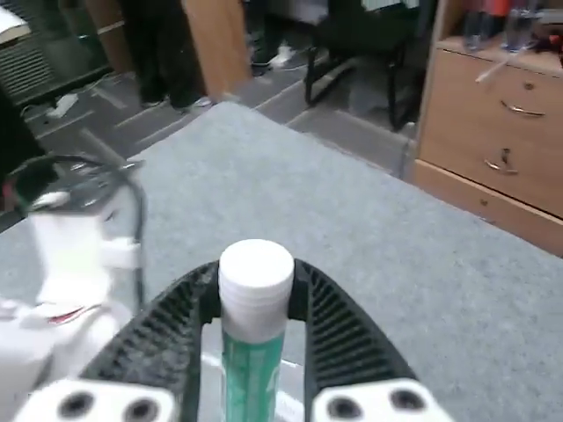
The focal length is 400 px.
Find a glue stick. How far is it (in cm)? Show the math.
Location: (257, 267)
Endpoints: (222, 329), (283, 332)
Size in the image = √((283 - 222)² + (332 - 329)²) = 61 px
Physical size ≈ 1.9 cm
Depth = focal length × physical size / size in the image = 400 × 1.9 / 61 = 12.5 cm
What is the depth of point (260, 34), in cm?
214.1
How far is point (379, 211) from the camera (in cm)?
50.5
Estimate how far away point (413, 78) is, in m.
1.833
